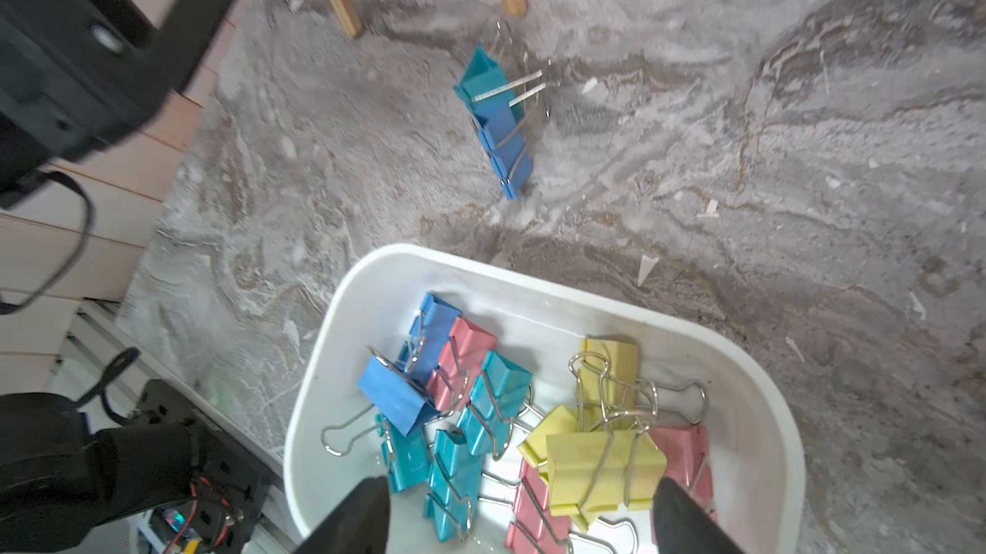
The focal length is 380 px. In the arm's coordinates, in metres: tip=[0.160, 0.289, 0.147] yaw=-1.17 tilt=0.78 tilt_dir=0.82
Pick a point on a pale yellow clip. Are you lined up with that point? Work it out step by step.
Pale yellow clip: pixel (577, 449)
Going straight down, the gripper lands at: (597, 442)
Gap right in the picture ≈ -0.009 m
Gap up in the picture ≈ -0.003 m
Picture right, in the arm's axes = (cos(yaw), sin(yaw)) = (cos(-1.17), sin(-1.17)) = (0.390, -0.921)
Picture up, in the arm's axes = (-sin(yaw), cos(yaw)) = (0.921, 0.390)
Move = gap right × picture right + gap up × picture up = -0.009 × (0.390, -0.921) + (-0.003) × (0.921, 0.390) = (-0.006, 0.007) m
New position = tip + move = (0.160, 0.289) + (-0.006, 0.007) = (0.154, 0.296) m
Length of the move = √((-0.006)² + 0.007²) = 0.009 m
Lined up (within 0.02 m)? 0.009 < 0.02, so yes
